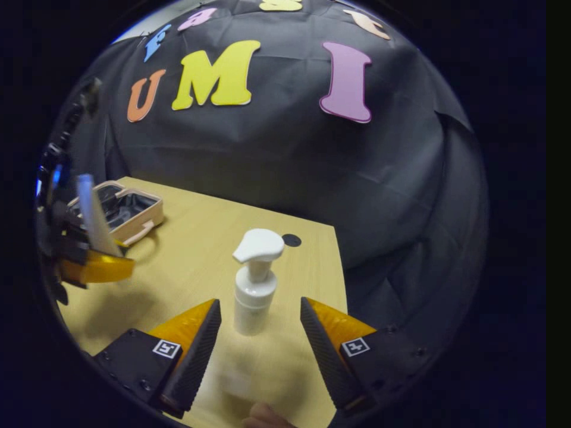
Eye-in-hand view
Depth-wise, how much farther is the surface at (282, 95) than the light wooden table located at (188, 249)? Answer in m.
0.099 m
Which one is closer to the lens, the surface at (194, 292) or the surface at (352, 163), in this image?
the surface at (194, 292)
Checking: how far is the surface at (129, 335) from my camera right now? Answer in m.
0.054 m
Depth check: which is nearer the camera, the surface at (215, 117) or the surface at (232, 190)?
the surface at (215, 117)
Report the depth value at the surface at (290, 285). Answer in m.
0.369 m
